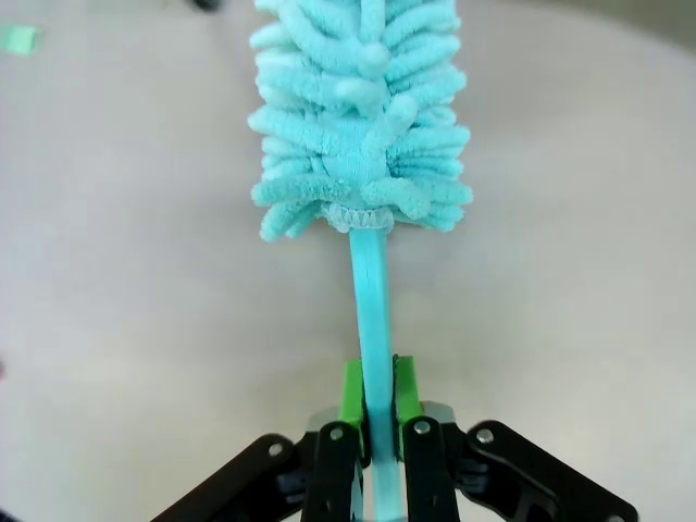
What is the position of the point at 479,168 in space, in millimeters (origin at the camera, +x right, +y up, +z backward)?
(60, 46, -174)

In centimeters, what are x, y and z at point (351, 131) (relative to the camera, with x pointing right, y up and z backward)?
(0.0, 4.4, -12.2)

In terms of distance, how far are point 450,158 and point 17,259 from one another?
0.26m

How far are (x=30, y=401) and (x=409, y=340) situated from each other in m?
0.26

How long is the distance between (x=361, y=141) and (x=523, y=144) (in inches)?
3.76

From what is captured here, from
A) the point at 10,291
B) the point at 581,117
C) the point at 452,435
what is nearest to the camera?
the point at 452,435

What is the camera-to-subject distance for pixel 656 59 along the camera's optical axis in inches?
6.33

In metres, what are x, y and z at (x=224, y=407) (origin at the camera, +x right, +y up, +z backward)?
(-0.066, -0.074, -0.192)

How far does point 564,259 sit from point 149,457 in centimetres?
26.0

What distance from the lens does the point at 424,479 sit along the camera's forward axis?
81 millimetres

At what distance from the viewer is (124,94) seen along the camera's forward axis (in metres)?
0.17

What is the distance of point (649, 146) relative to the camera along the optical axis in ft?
0.55

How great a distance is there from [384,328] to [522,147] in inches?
4.53

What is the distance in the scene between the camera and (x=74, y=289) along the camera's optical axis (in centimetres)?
18.9

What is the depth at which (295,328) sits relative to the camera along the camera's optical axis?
18.6cm

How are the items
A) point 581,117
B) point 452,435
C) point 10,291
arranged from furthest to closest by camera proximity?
point 10,291 → point 581,117 → point 452,435

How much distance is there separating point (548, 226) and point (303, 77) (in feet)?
0.43

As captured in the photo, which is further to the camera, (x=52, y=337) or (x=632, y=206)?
(x=52, y=337)

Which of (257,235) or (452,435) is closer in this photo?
(452,435)

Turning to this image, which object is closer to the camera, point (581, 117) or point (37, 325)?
point (581, 117)

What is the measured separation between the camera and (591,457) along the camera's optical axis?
18.9 centimetres

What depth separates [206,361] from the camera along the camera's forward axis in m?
0.19

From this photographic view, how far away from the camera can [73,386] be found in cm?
19.7
